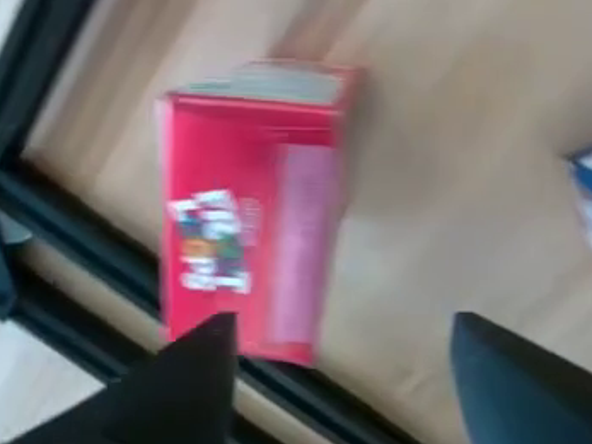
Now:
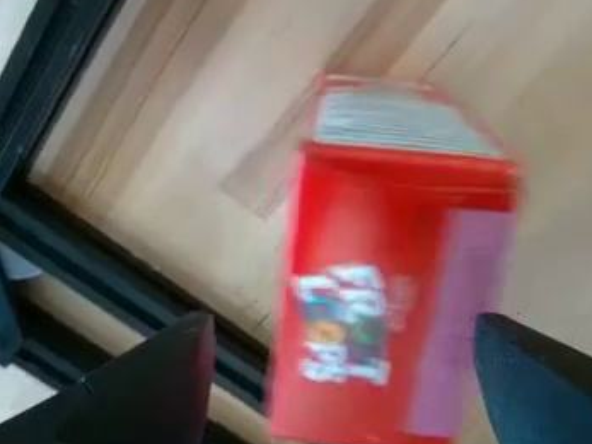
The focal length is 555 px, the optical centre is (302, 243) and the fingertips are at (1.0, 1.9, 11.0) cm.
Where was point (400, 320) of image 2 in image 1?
[254, 237]
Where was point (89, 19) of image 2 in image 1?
[64, 16]
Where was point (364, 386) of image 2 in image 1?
[231, 295]
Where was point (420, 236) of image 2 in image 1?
[262, 167]
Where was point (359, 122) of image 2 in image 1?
[232, 81]
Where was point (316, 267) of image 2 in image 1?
[185, 193]
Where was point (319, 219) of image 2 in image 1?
[183, 154]
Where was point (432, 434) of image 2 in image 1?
[296, 339]
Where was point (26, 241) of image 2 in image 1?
[20, 209]
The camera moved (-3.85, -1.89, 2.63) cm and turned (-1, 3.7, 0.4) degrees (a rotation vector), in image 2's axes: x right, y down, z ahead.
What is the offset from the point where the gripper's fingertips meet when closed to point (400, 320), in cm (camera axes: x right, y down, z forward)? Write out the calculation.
Same point in image 1: (254, 237)
Lens distortion: small
Corrected for the turn = (254, 237) rotated by (1, -3.7, -0.4) degrees = (218, 228)
Parallax in x = 218 - 400 = -182 px
Pixels from centre = 218 - 302 = -84 px
Depth = (focal length * move right - pixels from centre * move ahead) / parallax = (555 * (-3.85) - (-84) * 2.63) / (-182) = (-2136.75 - (-220.92)) / (-182) = -1915.83 / (-182) = 10.5 cm
Right of the camera = (x - centre x) * depth / focal length = (400 - 302) * 10.5 / 555 = 1.9 cm
Down from the camera = (y - centre y) * depth / focal length = (320 - 243) * 10.5 / 555 = 1.5 cm
From the fingertips = (right, down, depth) - fingertips = (1.9, 1.5, 10.5) - (1.0, 1.9, 11.0) = (0.9, -0.4, -0.5) cm
Would the fingertips close on that exact spot? yes
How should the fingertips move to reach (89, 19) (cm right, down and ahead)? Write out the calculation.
Same point in image 1: (64, 16)
Lens distortion: small
Corrected for the turn = (64, 16) rotated by (1, -3.7, -0.4) degrees = (17, -1)
Parallax in x = 17 - 89 = -72 px
Pixels from centre = 17 - 302 = -285 px
Depth = (focal length * move right - pixels from centre * move ahead) / parallax = (555 * (-3.85) - (-285) * 2.63) / (-72) = (-2136.75 - (-749.55)) / (-72) = -1387.2 / (-72) = 19.3 cm
Right of the camera = (x - centre x) * depth / focal length = (89 - 302) * 19.3 / 555 = -7.4 cm
Down from the camera = (y - centre y) * depth / focal length = (19 - 243) * 19.3 / 555 = -7.8 cm
From the fingertips = (right, down, depth) - fingertips = (-7.4, -7.8, 19.3) - (1.0, 1.9, 11.0) = (-8.4, -9.7, 8.3) cm
Would the fingertips close on that exact spot? no
